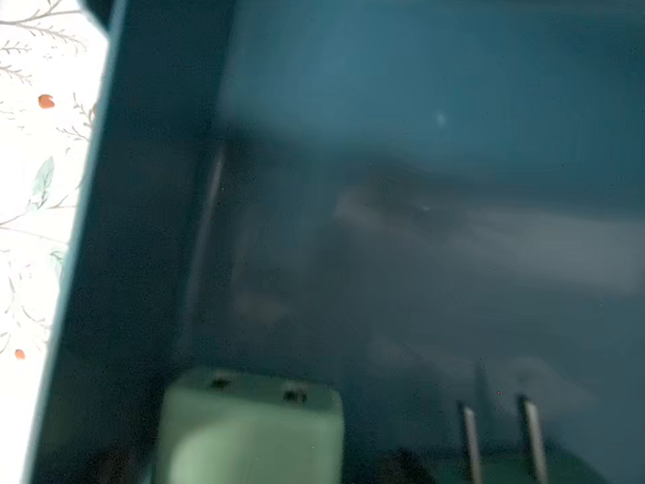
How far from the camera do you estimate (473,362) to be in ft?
0.386

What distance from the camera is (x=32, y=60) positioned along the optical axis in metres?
0.209

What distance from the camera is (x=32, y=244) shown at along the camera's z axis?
0.658 feet

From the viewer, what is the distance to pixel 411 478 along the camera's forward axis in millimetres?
91

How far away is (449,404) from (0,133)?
0.227m

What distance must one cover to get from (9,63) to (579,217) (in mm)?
251

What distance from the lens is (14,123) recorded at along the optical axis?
206mm

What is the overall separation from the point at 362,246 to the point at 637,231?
0.063 meters

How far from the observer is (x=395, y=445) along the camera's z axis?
117mm

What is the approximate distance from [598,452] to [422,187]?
0.229 feet

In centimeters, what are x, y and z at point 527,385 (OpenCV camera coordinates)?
(4.8, 3.1, 11.8)

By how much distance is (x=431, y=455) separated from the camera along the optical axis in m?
0.116

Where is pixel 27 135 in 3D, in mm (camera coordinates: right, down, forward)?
(-147, -49, 205)

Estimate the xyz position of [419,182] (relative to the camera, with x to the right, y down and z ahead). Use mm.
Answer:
(23, -14, 116)

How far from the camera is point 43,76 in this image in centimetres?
20.8

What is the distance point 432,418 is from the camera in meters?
0.117

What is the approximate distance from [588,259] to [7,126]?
0.243 metres

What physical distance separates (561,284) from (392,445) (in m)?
0.054
